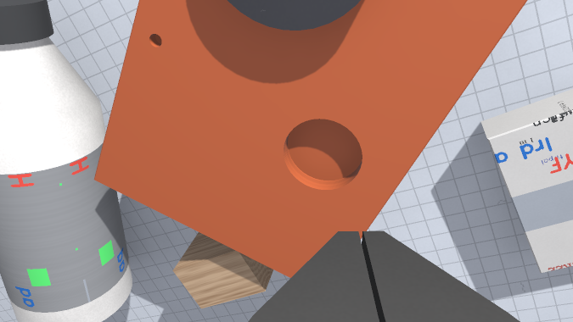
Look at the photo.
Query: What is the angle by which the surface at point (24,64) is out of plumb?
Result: 34 degrees.
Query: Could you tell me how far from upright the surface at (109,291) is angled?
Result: 17 degrees.
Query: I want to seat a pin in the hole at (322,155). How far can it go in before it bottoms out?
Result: 0.6 centimetres.
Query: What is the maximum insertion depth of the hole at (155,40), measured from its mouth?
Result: 0.4 centimetres.
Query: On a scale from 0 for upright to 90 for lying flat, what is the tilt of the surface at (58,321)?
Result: 67 degrees.
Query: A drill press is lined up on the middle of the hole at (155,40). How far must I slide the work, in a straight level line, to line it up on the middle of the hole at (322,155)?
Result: 6.4 centimetres.
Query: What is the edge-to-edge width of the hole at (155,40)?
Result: 0.4 centimetres.
